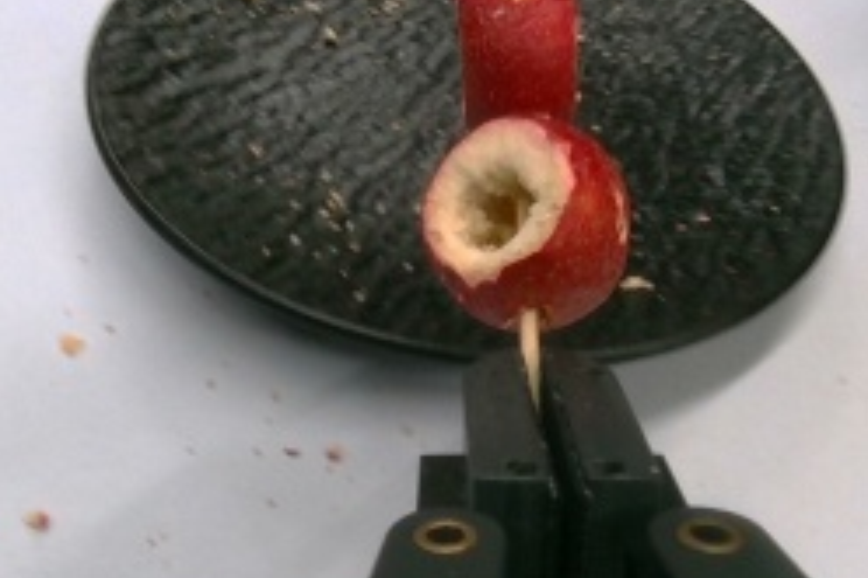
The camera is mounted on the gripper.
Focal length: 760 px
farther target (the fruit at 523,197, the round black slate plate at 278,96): The round black slate plate.
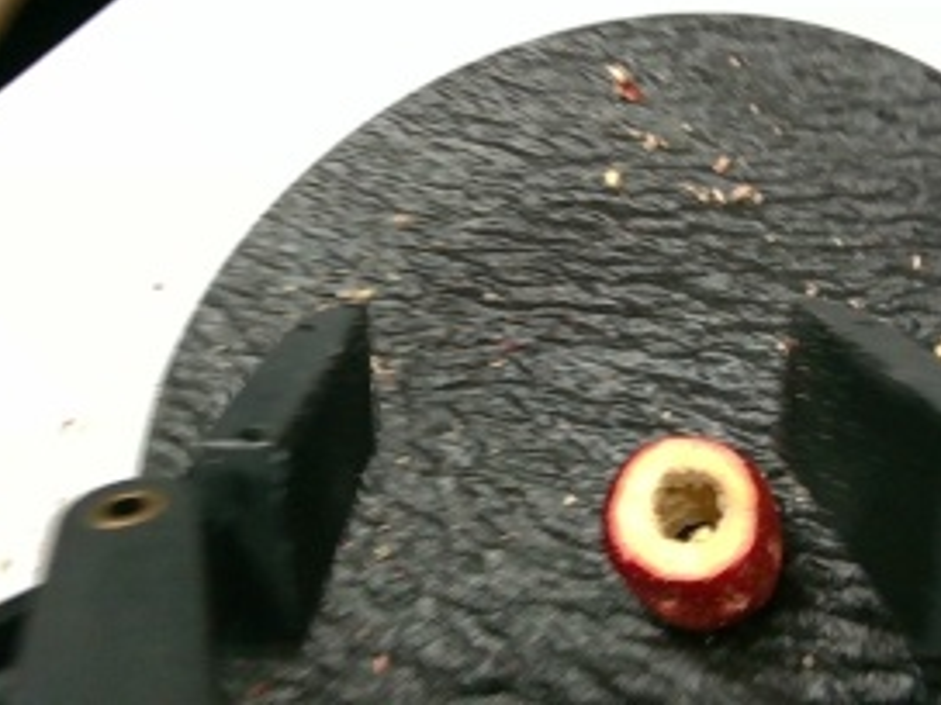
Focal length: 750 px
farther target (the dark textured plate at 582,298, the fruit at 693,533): The dark textured plate.
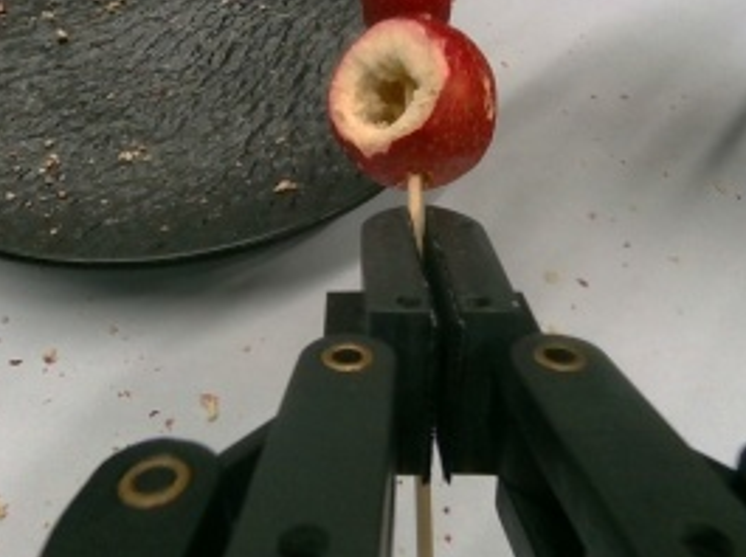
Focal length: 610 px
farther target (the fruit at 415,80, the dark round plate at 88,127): The dark round plate.
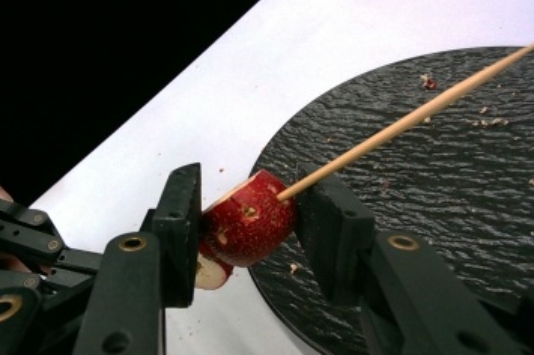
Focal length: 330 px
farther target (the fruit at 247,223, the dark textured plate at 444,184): The dark textured plate.
